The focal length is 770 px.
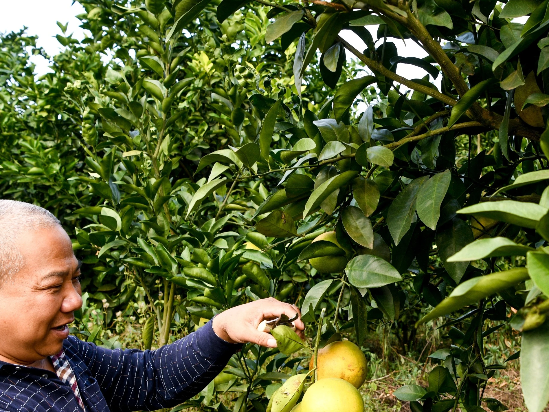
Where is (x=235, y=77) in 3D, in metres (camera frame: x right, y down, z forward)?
(-0.15, -0.51, 3.23)

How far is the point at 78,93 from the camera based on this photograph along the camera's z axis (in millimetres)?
3712

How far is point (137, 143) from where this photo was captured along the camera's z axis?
97.1 inches

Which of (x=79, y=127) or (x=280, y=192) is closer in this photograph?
(x=280, y=192)

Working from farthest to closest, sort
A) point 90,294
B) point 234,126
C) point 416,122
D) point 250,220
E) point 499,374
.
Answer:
1. point 499,374
2. point 90,294
3. point 234,126
4. point 250,220
5. point 416,122

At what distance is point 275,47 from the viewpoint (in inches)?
116

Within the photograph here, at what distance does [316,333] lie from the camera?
1.36 metres

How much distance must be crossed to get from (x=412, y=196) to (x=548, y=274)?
54 centimetres

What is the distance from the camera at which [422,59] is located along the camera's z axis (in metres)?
1.41

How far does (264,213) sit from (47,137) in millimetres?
2849

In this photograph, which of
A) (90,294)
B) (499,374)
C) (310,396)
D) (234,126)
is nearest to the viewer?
(310,396)

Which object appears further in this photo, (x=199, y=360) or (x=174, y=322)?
(x=174, y=322)

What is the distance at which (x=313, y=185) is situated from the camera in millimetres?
1231

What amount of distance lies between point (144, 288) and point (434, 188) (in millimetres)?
1437

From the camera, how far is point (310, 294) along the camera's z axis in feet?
4.06

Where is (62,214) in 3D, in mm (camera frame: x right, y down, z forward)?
(-1088, 56, 4272)

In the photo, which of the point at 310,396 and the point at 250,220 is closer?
the point at 310,396

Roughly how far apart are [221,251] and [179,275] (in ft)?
0.42

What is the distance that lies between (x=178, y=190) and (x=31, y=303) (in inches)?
37.8

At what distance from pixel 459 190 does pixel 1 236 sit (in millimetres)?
884

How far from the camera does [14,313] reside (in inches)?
61.0

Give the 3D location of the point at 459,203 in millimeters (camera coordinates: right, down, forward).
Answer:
(304, -6, 1249)

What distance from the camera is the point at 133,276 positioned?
253cm
